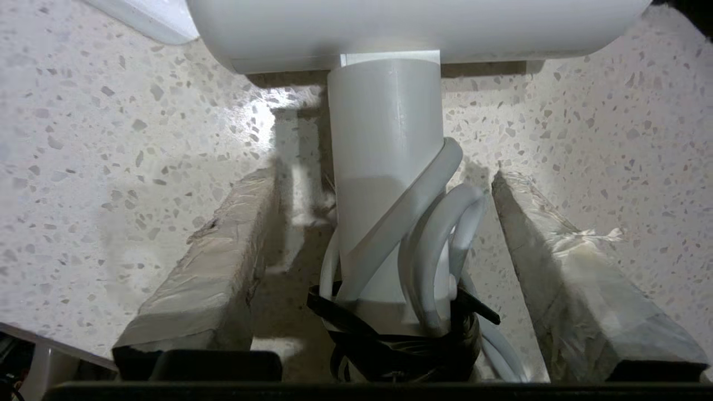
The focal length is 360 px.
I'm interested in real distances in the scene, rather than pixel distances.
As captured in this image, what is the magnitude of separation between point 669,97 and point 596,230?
0.232 ft

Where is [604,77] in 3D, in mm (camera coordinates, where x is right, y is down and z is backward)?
(112, -57, -161)

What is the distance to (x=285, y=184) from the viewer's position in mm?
149

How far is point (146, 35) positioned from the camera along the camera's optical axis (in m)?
0.132

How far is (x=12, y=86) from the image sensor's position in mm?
129

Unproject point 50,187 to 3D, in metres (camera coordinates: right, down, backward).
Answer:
(-0.118, -0.005, -0.136)

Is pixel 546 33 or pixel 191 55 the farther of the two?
pixel 191 55

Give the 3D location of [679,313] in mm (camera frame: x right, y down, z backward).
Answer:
(175, 61, -192)

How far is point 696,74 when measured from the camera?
16.6cm

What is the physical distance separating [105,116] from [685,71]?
0.832 ft

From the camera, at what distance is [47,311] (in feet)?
0.472

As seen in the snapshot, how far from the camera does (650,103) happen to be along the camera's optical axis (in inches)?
6.55

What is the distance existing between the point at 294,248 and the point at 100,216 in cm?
7.7

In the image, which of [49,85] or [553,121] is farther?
[553,121]

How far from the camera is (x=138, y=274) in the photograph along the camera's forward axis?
146 millimetres

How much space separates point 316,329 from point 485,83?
0.132 m

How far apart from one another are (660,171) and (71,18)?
0.262 metres

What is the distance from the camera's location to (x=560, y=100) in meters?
0.160

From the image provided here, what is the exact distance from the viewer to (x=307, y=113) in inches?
5.75

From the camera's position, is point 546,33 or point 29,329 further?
point 29,329
